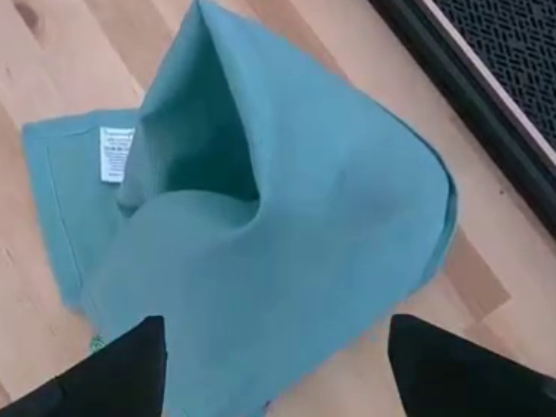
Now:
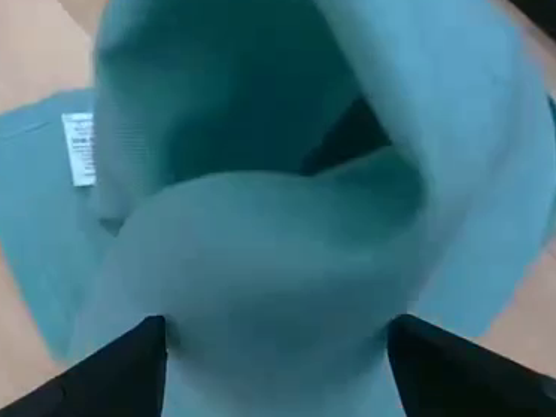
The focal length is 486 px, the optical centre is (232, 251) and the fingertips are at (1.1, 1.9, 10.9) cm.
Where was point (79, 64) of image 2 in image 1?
[118, 91]
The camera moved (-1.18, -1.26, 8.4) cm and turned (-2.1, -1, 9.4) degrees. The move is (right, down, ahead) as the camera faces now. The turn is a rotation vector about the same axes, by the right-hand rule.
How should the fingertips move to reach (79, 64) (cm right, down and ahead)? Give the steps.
In image 1: (118, 91)
Lens distortion: small
With the camera's turn undone = (118, 91) rotated by (2.1, 1, -9.4) degrees = (99, 92)
Parallax in y = 92 - 64 = 28 px
Pixels from centre = 92 - 251 = -159 px
Depth = (focal length * move down - pixels from centre * move ahead) / parallax = (486 * (-1.26) - (-159) * 8.4) / 28 = (-612.36 - (-1335.6)) / 28 = 723.24 / 28 = 25.8 cm
Right of the camera = (x - centre x) * depth / focal length = (79 - 232) * 25.8 / 486 = -8.1 cm
Down from the camera = (y - centre y) * depth / focal length = (64 - 251) * 25.8 / 486 = -9.9 cm
Offset = (right, down, depth) - fingertips = (-8.1, -9.9, 25.8) - (1.1, 1.9, 10.9) = (-9.2, -11.8, 14.9) cm
Between the fingers? no
